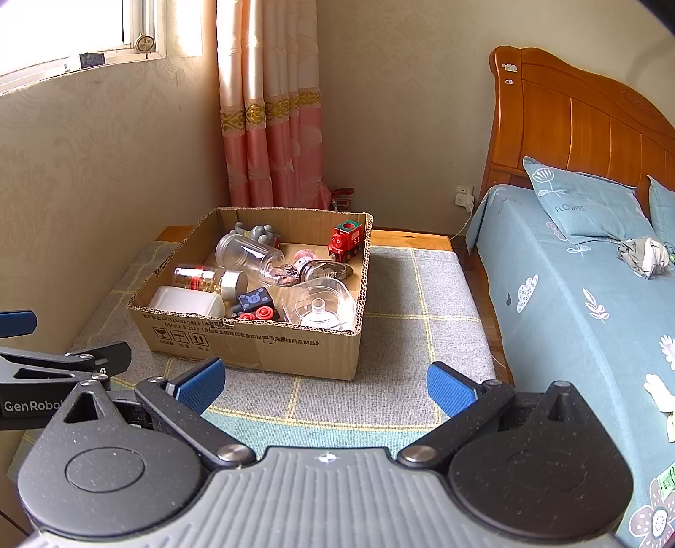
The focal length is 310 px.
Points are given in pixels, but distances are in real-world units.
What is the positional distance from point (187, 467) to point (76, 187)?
475mm

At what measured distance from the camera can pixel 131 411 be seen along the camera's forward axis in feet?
0.25

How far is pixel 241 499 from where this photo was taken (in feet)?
0.14

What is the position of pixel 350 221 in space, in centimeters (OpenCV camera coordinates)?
(3.3, -10.1, 46.3)

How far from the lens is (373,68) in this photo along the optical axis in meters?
1.06

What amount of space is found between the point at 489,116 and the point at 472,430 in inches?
57.87

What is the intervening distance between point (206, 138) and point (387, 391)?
71.8 cm

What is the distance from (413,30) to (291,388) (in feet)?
4.50

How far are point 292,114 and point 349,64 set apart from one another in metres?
0.51

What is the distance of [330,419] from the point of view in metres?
0.29

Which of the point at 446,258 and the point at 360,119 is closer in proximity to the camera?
the point at 446,258

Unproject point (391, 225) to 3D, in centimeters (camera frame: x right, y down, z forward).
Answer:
(31.6, -32.4, 153.9)

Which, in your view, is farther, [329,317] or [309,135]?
[309,135]

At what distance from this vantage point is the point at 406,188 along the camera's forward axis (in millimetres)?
1400

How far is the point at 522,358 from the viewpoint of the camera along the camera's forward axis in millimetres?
756

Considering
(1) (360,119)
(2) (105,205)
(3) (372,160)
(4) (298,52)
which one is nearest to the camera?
(2) (105,205)

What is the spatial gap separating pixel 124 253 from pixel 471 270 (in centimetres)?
128.7

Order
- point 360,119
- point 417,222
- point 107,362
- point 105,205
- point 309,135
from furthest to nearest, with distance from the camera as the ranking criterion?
point 417,222, point 360,119, point 309,135, point 105,205, point 107,362

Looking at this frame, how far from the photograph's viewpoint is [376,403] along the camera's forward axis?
0.30 m

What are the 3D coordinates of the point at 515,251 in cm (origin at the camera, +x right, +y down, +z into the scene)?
(60.7, -12.4, 88.6)

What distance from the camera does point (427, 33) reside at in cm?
92.1

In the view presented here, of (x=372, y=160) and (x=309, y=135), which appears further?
(x=372, y=160)

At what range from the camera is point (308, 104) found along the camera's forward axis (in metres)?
0.94
